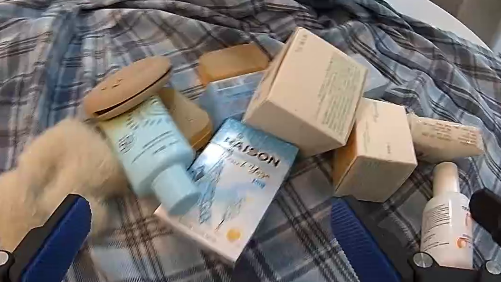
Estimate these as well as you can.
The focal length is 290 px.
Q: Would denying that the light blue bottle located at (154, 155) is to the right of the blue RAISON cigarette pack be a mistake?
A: no
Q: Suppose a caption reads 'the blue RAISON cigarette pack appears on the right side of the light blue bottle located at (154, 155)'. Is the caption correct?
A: yes
